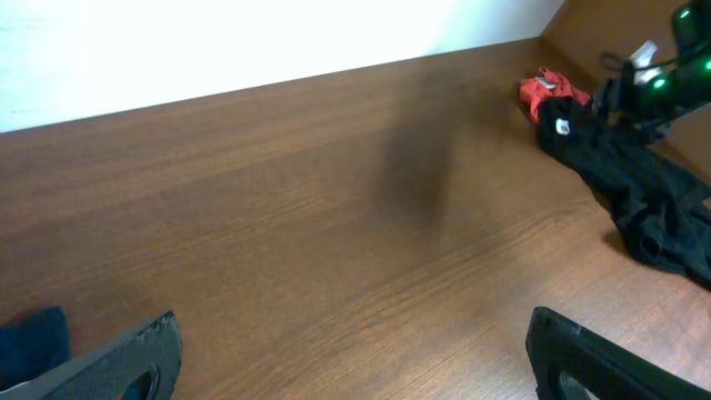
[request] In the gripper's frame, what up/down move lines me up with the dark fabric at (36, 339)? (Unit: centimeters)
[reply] Down 17.7 centimeters.
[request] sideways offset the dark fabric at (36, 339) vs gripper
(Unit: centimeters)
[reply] Left 28.3 centimeters.
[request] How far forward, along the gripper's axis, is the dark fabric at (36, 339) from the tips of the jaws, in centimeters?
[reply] 15.8 centimeters.
